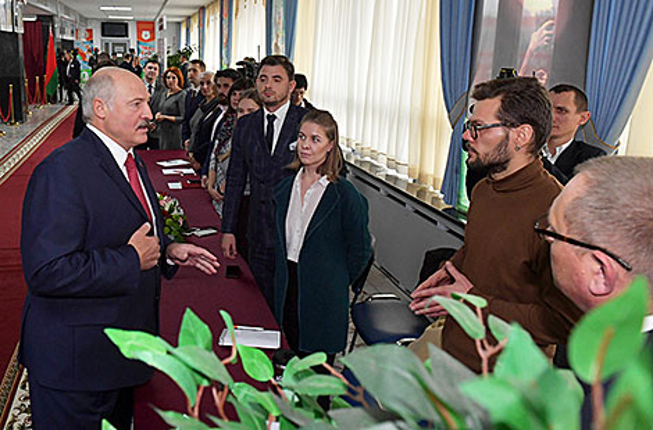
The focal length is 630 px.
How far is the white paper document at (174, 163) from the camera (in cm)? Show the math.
Edges: (156, 164), (189, 161)
Physical size ≈ 35.1 cm
Size in pixels = √((189 − 156)² + (164 − 161)²) = 33 px
Distance = focal length × physical size ÷ size in pixels = 630 × 35.1 ÷ 33 = 670.1 cm
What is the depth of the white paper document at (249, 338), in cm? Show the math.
Edges: (219, 336), (280, 339)
Physical size ≈ 24.4 cm
Size in pixels = √((280 − 219)² + (339 − 336)²) = 61 px
Distance = focal length × physical size ÷ size in pixels = 630 × 24.4 ÷ 61 = 252.0 cm
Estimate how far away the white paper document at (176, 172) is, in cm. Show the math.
Edges: (161, 172), (194, 170)
Physical size ≈ 32.3 cm
Size in pixels = √((194 − 161)² + (172 − 170)²) = 33 px
Distance = focal length × physical size ÷ size in pixels = 630 × 32.3 ÷ 33 = 616.6 cm
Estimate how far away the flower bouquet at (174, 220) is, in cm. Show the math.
Edges: (166, 193), (176, 241)
Physical size ≈ 28.9 cm
Size in pixels = √((176 − 166)² + (241 − 193)²) = 49 px
Distance = focal length × physical size ÷ size in pixels = 630 × 28.9 ÷ 49 = 371.6 cm
